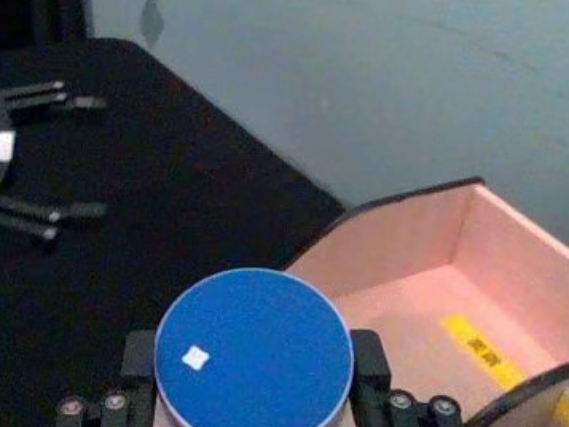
What's the z-distance of pixel x=533, y=332 from the camera? A rough figure will do. Don't use digits.
three hundred twenty-nine millimetres

Range to pixel x=88, y=26? A rough figure will do. Don't use digits.
nine hundred eighty-one millimetres

Could you estimate how far pixel x=113, y=193 is from the camera? A rough figure will do. Don't use digits.
five hundred forty millimetres

